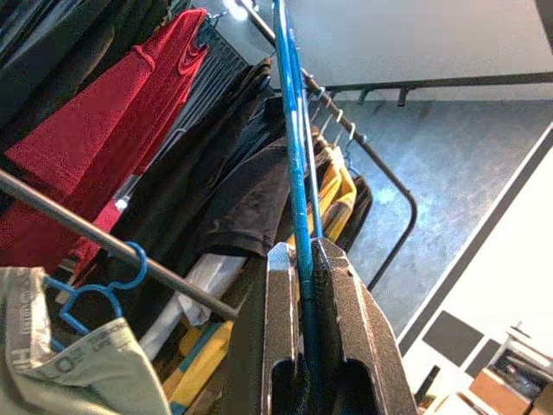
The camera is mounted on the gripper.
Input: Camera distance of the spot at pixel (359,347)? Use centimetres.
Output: 6.6 centimetres.
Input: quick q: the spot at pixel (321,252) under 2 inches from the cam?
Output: No.
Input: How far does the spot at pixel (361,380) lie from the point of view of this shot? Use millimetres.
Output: 63 millimetres.
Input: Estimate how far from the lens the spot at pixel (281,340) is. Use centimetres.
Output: 6.7 centimetres.
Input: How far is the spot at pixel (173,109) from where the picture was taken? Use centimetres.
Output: 76.4 centimetres.
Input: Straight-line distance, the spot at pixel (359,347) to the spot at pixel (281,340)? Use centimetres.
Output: 1.5 centimetres.
